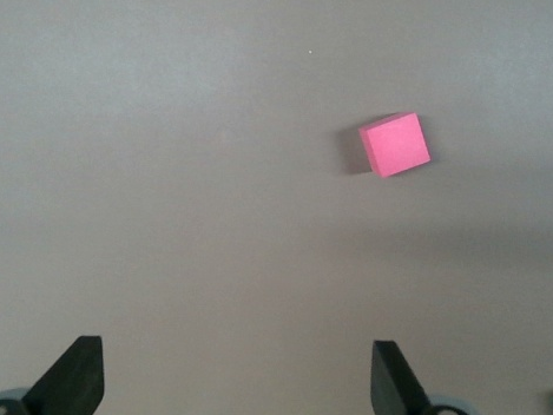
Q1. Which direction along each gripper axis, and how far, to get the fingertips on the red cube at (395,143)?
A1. Right: 15.8 centimetres, up: 8.8 centimetres, forward: 37.1 centimetres.

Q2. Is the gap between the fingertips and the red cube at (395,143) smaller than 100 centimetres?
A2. Yep.

